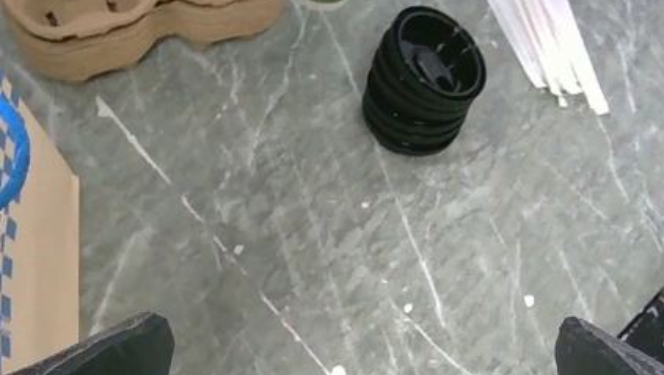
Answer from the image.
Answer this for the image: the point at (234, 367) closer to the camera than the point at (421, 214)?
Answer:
Yes.
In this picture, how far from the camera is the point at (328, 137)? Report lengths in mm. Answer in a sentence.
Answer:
The distance from the camera to the point at (328, 137) comes out to 598 mm.
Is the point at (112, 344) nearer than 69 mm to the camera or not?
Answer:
No.
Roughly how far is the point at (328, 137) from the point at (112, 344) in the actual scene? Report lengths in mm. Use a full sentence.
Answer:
The actual distance between the point at (328, 137) and the point at (112, 344) is close to 484 mm.
